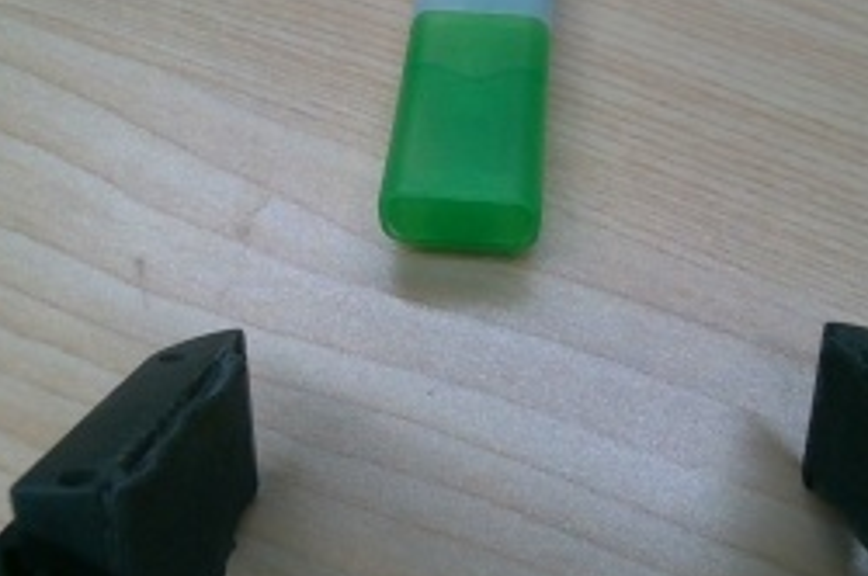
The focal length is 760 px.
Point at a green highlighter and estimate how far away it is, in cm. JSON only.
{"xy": [466, 150], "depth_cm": 11.2}
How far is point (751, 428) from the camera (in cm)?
10.8
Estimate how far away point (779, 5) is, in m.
0.151
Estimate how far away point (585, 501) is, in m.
0.103
